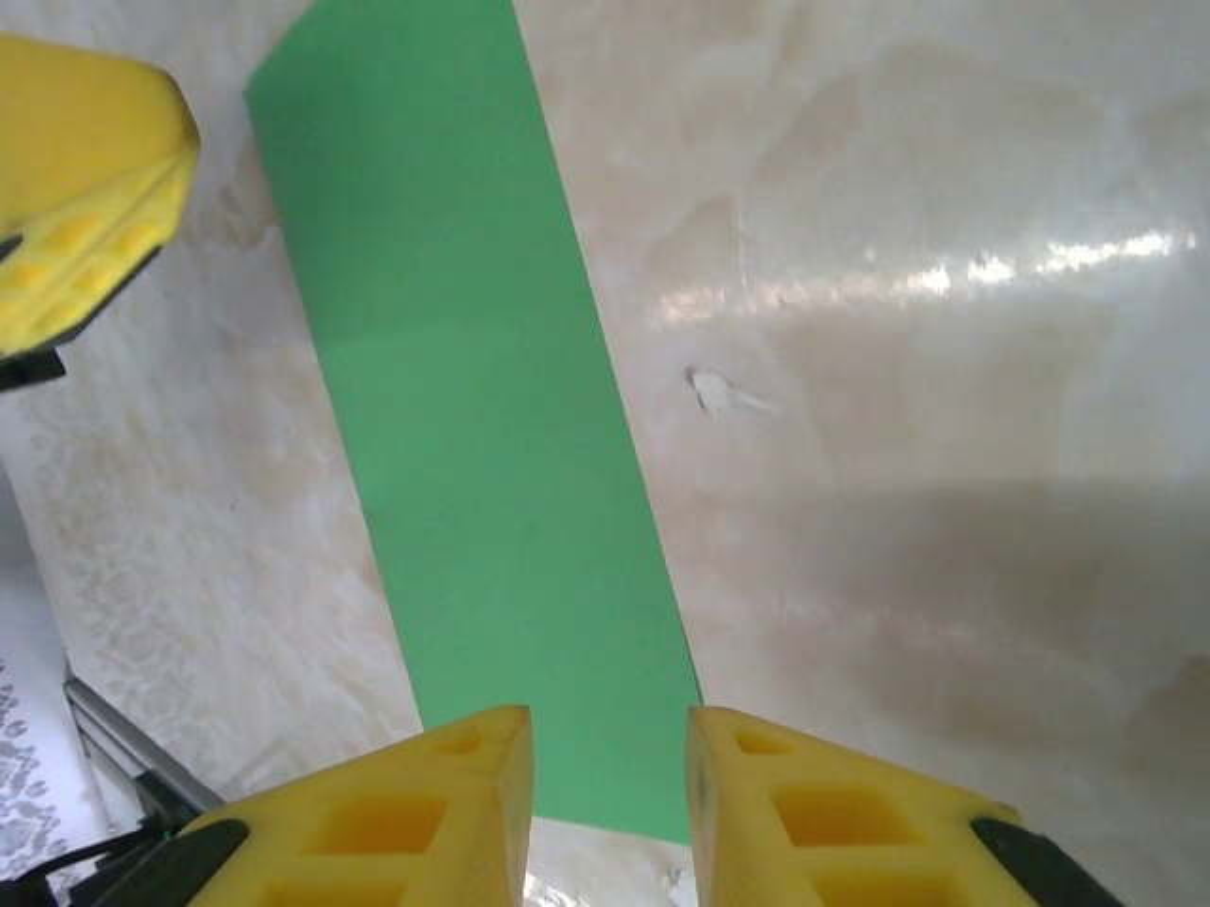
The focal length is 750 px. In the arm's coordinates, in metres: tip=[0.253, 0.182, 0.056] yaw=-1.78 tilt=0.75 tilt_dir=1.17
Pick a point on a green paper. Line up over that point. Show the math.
Green paper: pixel (401, 131)
Going straight down, the gripper lands at: (795, 603)
Gap right in the image ≈ -0.099 m
Gap up in the image ≈ 0.080 m
Image right, in the arm's axes = (cos(yaw), sin(yaw)) = (cos(-1.78), sin(-1.78)) = (-0.208, -0.978)
Image up, in the arm's axes = (-sin(yaw), cos(yaw)) = (0.978, -0.208)
Move = gap right × image right + gap up × image up = -0.099 × (-0.208, -0.978) + 0.080 × (0.978, -0.208) = (0.099, 0.080) m
Goal = tip + move = (0.253, 0.182) + (0.099, 0.080) = (0.352, 0.262) m
Distance to move = √(0.099² + 0.080²) = 0.127 m
Lined up already (within 0.02 m)? 0.127 ≥ 0.02, so no
